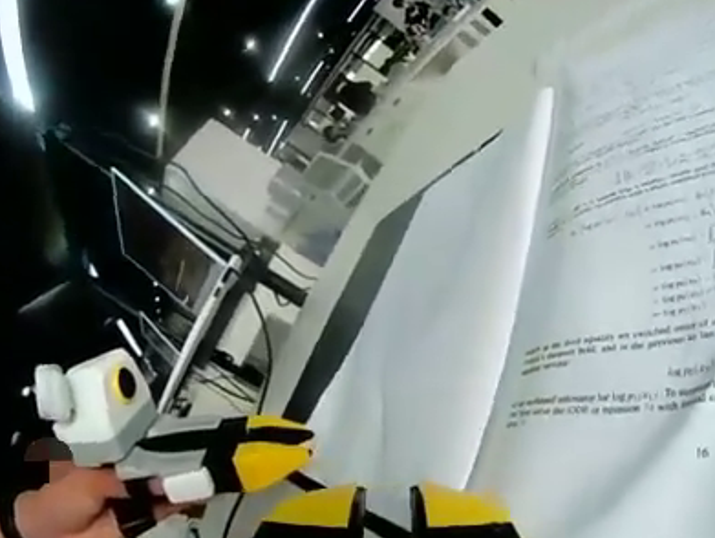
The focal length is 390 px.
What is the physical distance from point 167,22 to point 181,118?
5.200 ft

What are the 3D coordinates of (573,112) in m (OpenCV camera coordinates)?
(0.129, -0.101, 0.197)

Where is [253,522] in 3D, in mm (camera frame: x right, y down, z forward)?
(-91, 208, 264)

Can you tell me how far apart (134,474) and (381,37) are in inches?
221.54

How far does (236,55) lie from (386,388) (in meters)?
5.05

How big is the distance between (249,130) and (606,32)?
16.780ft

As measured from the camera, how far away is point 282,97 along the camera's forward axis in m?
4.87

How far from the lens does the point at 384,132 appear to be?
274.4cm

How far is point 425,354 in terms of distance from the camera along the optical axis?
0.19 meters

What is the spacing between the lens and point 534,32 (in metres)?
0.45

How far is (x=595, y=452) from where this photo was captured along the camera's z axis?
7.9 cm

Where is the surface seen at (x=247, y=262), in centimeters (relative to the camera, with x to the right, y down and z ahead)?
(-17.5, -1.3, 60.3)

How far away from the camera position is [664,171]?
110 mm

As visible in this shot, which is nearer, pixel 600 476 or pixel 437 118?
pixel 600 476

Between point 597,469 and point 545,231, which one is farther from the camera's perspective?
point 545,231

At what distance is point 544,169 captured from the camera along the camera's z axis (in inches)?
7.55

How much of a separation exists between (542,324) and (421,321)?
0.322 feet

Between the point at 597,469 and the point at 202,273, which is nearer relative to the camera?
the point at 597,469

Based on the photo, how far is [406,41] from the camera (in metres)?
4.58

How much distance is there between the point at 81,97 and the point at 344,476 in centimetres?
372.5

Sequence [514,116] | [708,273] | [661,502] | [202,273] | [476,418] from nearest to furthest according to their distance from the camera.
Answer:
[661,502] → [708,273] → [476,418] → [514,116] → [202,273]

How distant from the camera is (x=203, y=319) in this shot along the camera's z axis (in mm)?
495

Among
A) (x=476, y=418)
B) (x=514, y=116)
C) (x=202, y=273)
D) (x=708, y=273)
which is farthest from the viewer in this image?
(x=202, y=273)
